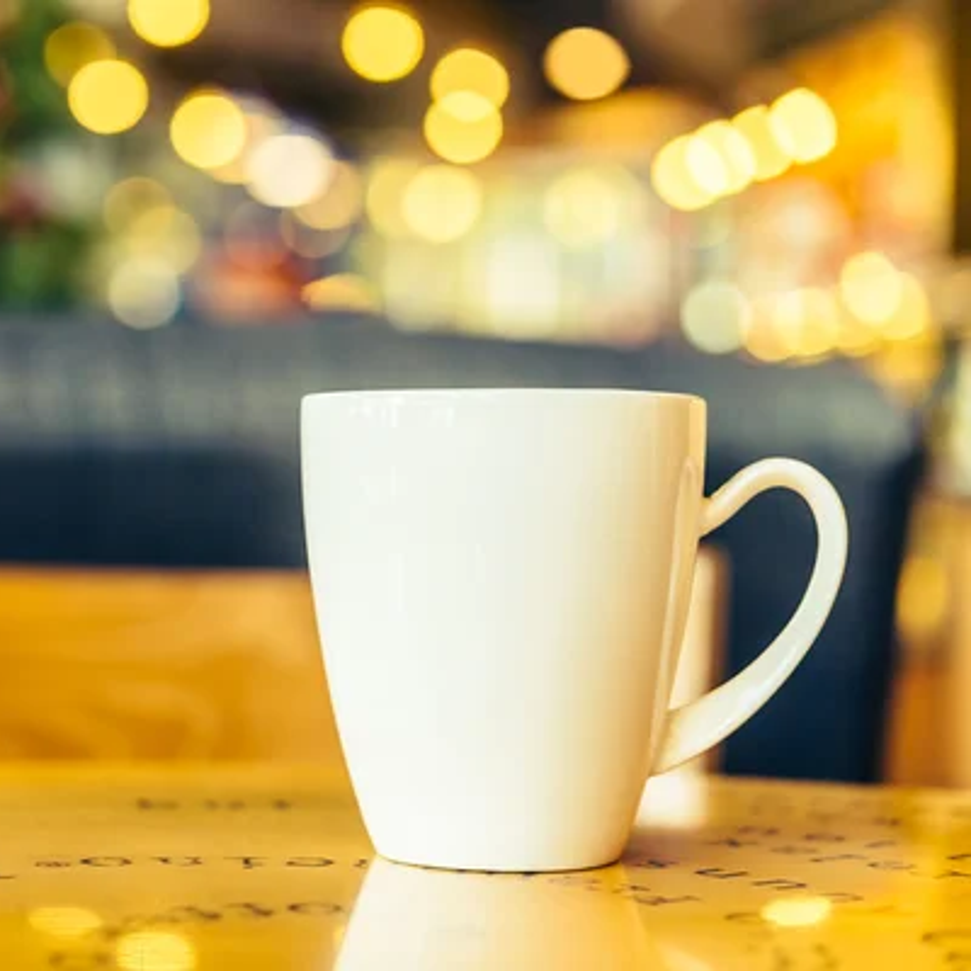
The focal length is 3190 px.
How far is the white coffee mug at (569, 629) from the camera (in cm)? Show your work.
Edge pixels: (306, 548), (849, 548)
Real size ≈ 11.8 cm
Apparent size = 849 - 306 = 543 px
Depth = focal length × real size / apparent size = 3190 × 11.8 / 543 = 69.3 cm
